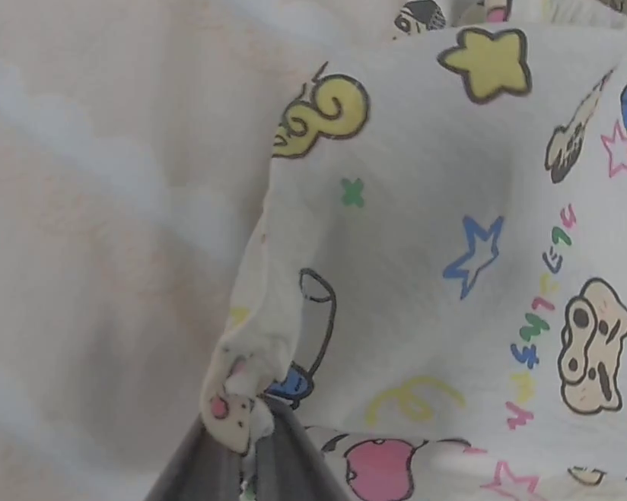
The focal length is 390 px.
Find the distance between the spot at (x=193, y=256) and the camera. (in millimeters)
101
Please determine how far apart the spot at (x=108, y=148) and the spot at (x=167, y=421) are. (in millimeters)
79
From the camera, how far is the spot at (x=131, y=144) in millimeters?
102
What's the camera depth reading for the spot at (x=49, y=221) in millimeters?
95
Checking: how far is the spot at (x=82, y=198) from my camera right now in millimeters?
98
